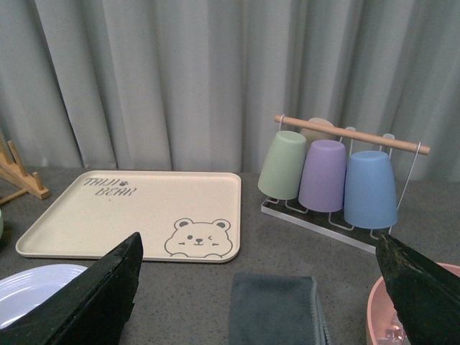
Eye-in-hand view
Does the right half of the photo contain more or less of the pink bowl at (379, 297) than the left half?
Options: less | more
more
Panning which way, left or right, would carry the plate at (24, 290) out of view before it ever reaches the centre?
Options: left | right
right
